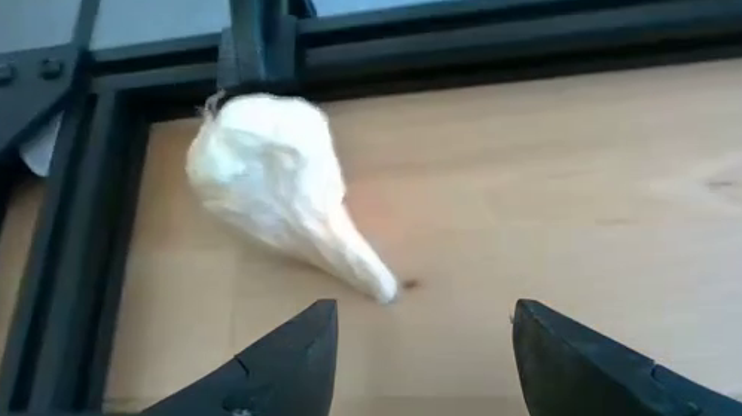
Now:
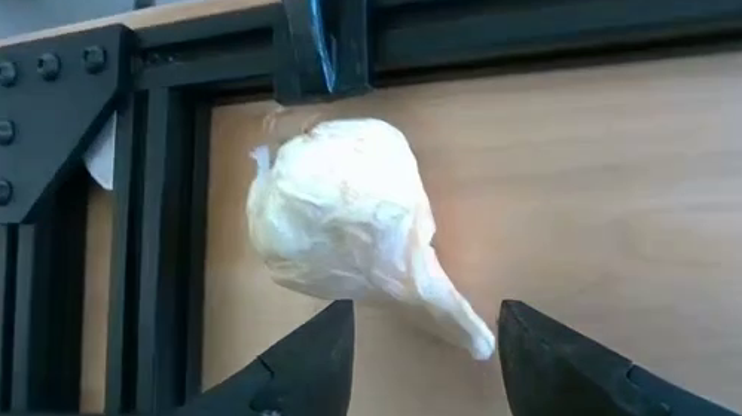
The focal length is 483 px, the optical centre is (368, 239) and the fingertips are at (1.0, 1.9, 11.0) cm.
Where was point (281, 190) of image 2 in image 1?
[224, 127]
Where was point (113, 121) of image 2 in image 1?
[59, 119]
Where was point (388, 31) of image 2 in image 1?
[313, 49]
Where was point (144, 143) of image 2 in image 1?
[87, 136]
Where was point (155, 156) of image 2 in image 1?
[96, 145]
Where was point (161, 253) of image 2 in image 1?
[89, 226]
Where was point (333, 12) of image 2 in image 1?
[270, 31]
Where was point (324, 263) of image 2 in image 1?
[253, 189]
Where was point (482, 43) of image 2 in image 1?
[386, 59]
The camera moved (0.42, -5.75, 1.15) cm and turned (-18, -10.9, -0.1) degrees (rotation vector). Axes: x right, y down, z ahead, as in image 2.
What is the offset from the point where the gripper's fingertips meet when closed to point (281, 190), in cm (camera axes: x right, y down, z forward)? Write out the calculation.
Same point in image 1: (224, 127)
Lens distortion: small
Corrected for the turn = (224, 127) rotated by (18, 10.9, 0.1) degrees = (309, -44)
Parallax in y = -44 - 190 = -234 px
Pixels from centre = -44 - 239 = -283 px
Depth = (focal length * move down - pixels from centre * move ahead) / parallax = (483 * (-5.75) - (-283) * 1.15) / (-234) = (-2777.25 - (-325.45)) / (-234) = -2451.8 / (-234) = 10.5 cm
Right of the camera = (x - centre x) * depth / focal length = (281 - 368) * 10.5 / 483 = -1.9 cm
Down from the camera = (y - centre y) * depth / focal length = (190 - 239) * 10.5 / 483 = -1.1 cm
Offset = (right, down, depth) - fingertips = (-1.9, -1.1, 10.5) - (1.0, 1.9, 11.0) = (-2.9, -3.0, -0.5) cm
Would the fingertips close on that exact spot? no
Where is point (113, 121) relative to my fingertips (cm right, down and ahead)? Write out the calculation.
Same point in image 1: (59, 119)
Lens distortion: small
Corrected for the turn = (59, 119) rotated by (18, 10.9, 0.1) degrees = (146, -40)
Parallax in y = -40 - 121 = -161 px
Pixels from centre = -40 - 239 = -279 px
Depth = (focal length * move down - pixels from centre * move ahead) / parallax = (483 * (-5.75) - (-279) * 1.15) / (-161) = (-2777.25 - (-320.85)) / (-161) = -2456.4 / (-161) = 15.3 cm
Right of the camera = (x - centre x) * depth / focal length = (113 - 368) * 15.3 / 483 = -8.1 cm
Down from the camera = (y - centre y) * depth / focal length = (121 - 239) * 15.3 / 483 = -3.7 cm
Offset = (right, down, depth) - fingertips = (-8.1, -3.7, 15.3) - (1.0, 1.9, 11.0) = (-9.1, -5.6, 4.3) cm
Would the fingertips close on that exact spot? no
